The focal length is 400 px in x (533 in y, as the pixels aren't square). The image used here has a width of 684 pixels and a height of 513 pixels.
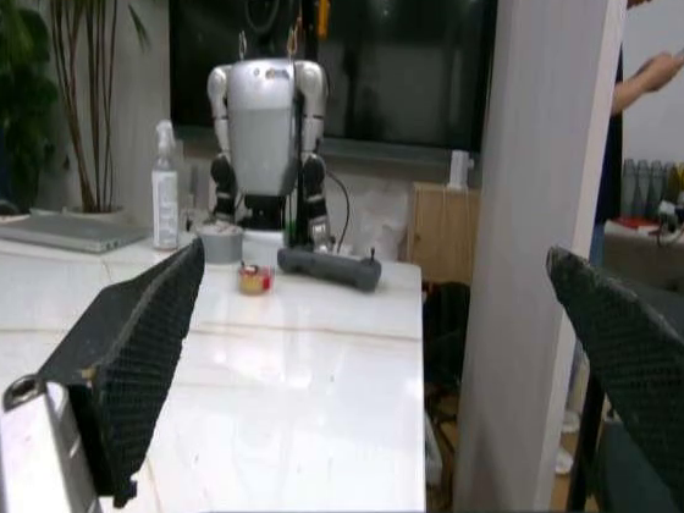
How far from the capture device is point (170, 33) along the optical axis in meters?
2.414

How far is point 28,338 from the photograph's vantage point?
47.8cm

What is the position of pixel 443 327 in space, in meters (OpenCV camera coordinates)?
(0.560, 0.294, 2.199)

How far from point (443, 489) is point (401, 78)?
1577 millimetres

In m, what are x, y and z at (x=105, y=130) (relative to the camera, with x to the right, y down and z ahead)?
(-1.653, -0.662, 2.685)

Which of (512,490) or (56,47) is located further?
(56,47)

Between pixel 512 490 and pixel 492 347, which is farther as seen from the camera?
pixel 492 347

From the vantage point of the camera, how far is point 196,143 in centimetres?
260.7

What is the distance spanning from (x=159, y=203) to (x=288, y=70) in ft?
1.394

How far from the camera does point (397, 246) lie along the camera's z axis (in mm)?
2493

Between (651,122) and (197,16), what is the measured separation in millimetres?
2625

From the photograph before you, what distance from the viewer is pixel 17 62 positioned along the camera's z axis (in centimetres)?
238.3

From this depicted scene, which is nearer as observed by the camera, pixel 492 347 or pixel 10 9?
pixel 492 347

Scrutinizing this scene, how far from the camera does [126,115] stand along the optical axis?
2.711 metres

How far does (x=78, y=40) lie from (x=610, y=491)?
321.8 cm

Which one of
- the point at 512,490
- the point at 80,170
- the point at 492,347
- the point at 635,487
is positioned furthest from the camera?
the point at 80,170

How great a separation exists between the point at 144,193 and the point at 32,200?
0.779 m

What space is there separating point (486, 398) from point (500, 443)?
116mm

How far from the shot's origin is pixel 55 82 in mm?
2642

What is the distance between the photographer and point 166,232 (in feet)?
2.831

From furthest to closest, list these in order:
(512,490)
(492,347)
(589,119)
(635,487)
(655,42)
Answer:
(655,42)
(492,347)
(512,490)
(589,119)
(635,487)

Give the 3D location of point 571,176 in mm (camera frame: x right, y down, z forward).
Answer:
(365, -96, 634)

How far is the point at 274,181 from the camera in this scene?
106.0 cm
